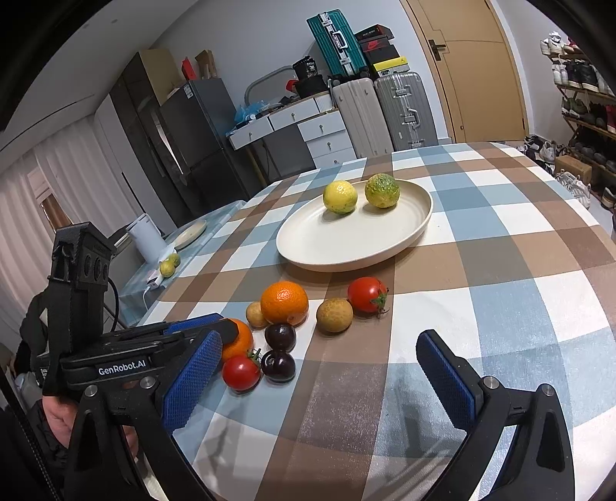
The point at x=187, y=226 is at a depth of 120.6 cm.
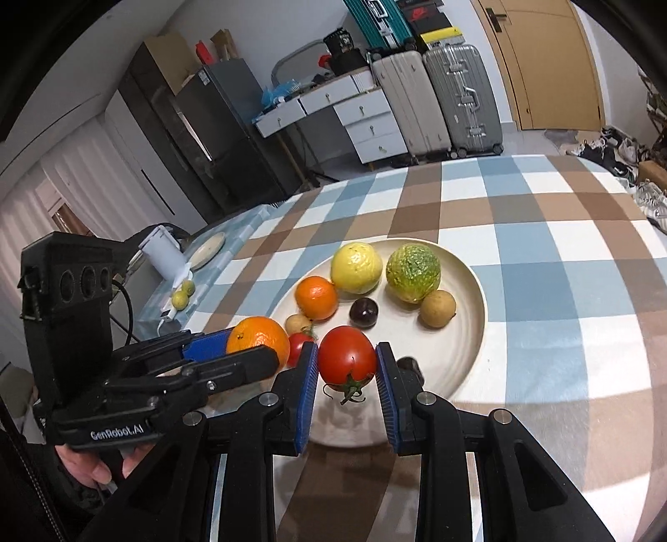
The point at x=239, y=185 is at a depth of 212.3 cm.
